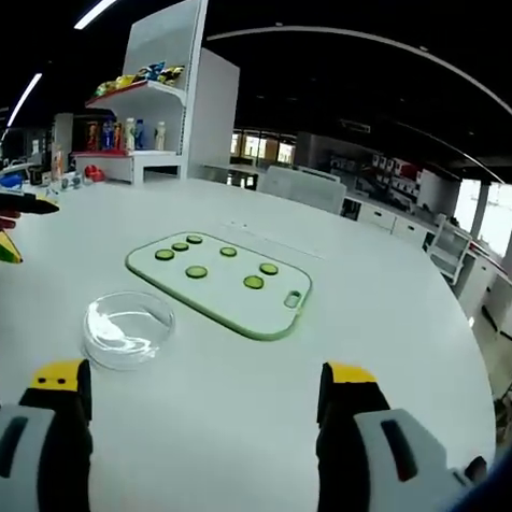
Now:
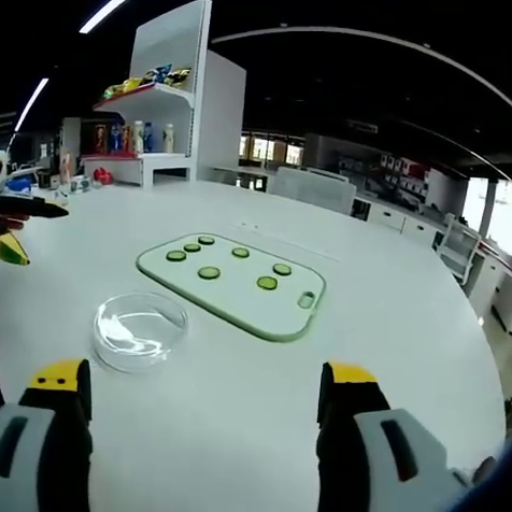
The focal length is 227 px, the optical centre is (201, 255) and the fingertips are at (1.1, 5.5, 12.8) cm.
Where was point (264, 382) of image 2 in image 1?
[250, 380]
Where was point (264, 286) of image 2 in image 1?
[250, 285]
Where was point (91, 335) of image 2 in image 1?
[82, 333]
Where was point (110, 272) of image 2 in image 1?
[100, 271]
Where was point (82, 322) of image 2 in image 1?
[73, 320]
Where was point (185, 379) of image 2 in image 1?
[173, 376]
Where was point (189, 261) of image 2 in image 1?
[177, 260]
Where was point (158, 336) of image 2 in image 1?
[146, 334]
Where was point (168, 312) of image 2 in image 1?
[156, 311]
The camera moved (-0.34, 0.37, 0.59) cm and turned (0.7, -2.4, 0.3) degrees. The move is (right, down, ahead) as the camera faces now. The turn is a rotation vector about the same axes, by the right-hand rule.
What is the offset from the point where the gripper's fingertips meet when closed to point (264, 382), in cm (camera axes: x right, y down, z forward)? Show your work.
Match in image 1: (250, 380)
Lens distortion: too large to triangulate
Depth by eye ≈ 18.6 cm
Right of the camera ≈ 5.9 cm
Down from the camera ≈ 12.0 cm
From the fingertips = (right, down, depth) − fingertips = (5.9, 12.0, 18.6) − (1.1, 5.5, 12.8) = (4.8, 6.5, 5.8) cm
Between the fingers? no
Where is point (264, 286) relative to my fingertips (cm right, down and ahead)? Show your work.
Match in image 1: (250, 285)
Lens distortion: small
With the camera's turn undone = (250, 285) rotated by (-0.7, 2.4, -0.3) degrees = (260, 288)
Shift in x = 260 − 264 = -4 px, too small to triangulate
Depth by eye ≈ 32.5 cm
Right of the camera ≈ 9.2 cm
Down from the camera ≈ 4.6 cm
From the fingertips = (right, down, depth) − fingertips = (9.2, 4.6, 32.5) − (1.1, 5.5, 12.8) = (8.1, -0.9, 19.7) cm
Between the fingers? no
